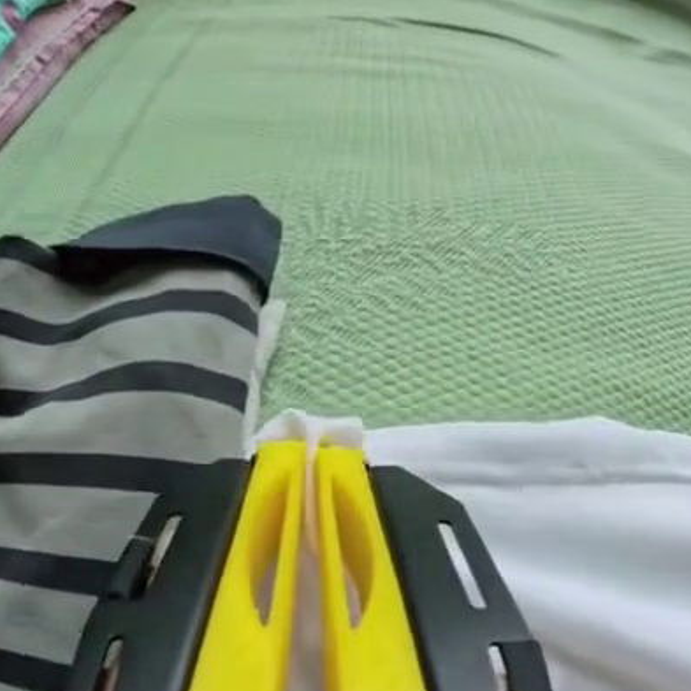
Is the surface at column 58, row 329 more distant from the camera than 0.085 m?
Yes.
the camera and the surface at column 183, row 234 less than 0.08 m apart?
No.
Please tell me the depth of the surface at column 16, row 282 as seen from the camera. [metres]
0.181 m.
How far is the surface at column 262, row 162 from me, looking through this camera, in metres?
0.317 m.
